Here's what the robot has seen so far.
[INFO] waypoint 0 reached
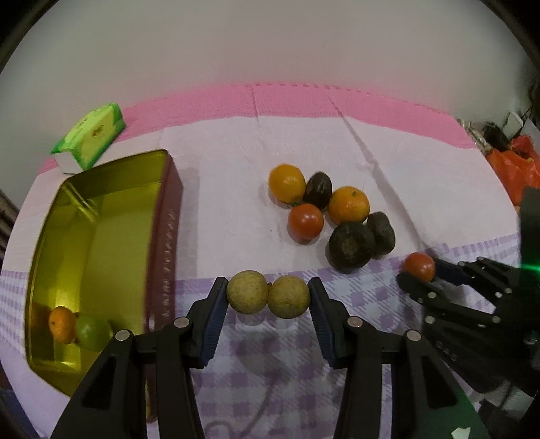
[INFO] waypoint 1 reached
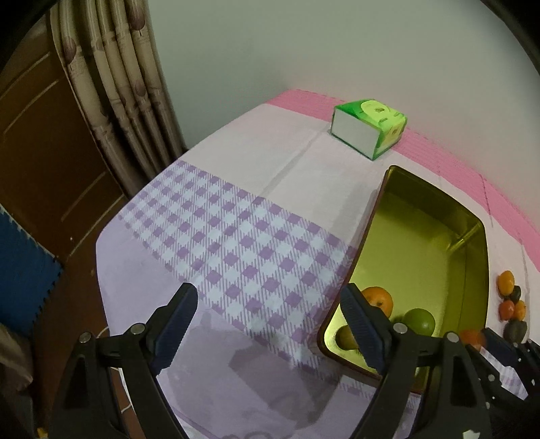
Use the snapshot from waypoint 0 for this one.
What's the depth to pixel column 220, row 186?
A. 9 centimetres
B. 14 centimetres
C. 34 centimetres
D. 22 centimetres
D
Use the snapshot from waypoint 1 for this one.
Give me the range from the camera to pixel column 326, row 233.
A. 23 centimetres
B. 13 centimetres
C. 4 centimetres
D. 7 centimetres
A
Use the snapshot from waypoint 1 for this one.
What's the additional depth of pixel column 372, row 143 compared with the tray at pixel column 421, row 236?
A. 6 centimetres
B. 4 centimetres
A
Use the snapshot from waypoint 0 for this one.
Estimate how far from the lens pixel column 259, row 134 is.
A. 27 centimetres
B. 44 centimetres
A
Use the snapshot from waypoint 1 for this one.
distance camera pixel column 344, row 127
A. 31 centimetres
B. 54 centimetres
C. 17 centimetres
A
